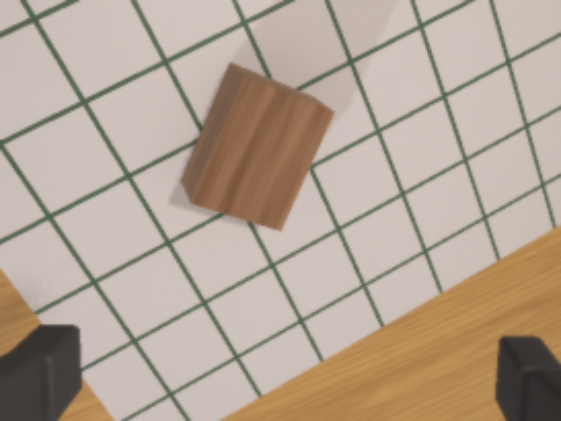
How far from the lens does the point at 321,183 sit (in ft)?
1.555

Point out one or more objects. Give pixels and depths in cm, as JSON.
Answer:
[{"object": "block", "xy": [255, 148], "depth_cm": 41.0}]

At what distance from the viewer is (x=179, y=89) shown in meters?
0.426

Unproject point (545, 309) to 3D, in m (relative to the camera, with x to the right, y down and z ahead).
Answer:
(0.212, 0.079, 0.571)

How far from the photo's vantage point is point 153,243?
0.458 m

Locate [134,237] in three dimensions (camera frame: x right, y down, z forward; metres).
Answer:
(-0.089, 0.016, 0.453)

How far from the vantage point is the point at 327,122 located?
1.365 ft

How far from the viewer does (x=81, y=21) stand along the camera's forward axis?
398mm

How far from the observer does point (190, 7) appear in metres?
0.410

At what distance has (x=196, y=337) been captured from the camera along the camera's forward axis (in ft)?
1.614

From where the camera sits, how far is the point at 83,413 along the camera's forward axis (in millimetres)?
490
